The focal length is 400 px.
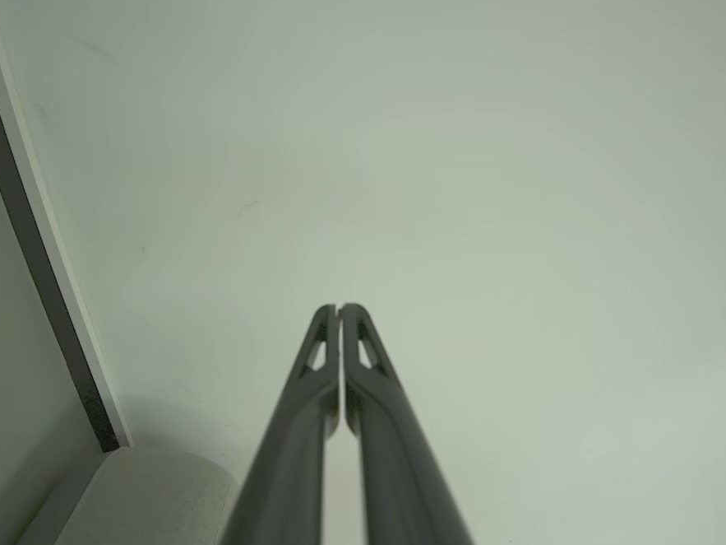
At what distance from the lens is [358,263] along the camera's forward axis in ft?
2.091

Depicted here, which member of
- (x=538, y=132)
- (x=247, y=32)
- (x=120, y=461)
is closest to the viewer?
(x=247, y=32)

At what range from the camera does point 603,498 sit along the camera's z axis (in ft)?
3.106

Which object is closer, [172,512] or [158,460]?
[172,512]

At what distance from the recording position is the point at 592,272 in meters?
0.670

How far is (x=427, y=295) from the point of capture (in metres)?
0.672

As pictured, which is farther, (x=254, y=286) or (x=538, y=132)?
(x=254, y=286)

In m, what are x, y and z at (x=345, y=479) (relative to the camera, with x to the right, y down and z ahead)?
(-0.038, 0.450, 0.853)

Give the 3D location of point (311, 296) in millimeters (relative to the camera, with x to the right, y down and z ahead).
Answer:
(-87, 40, 659)

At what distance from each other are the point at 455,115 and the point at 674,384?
0.682 metres

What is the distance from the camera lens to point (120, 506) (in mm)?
567

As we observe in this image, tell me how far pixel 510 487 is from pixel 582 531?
285mm

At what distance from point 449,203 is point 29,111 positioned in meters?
0.600

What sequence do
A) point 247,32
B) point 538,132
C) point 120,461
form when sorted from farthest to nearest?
1. point 120,461
2. point 538,132
3. point 247,32

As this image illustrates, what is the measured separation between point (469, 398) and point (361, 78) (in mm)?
593

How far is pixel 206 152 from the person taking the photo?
1.791ft

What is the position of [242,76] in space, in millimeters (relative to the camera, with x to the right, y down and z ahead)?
(-154, -252, 506)

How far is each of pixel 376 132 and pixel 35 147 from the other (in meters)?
0.481

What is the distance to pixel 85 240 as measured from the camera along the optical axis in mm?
593

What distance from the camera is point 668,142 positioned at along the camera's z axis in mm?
579

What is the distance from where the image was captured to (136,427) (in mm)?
782

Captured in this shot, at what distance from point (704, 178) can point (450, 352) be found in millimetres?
457

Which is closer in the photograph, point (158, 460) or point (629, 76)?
point (629, 76)
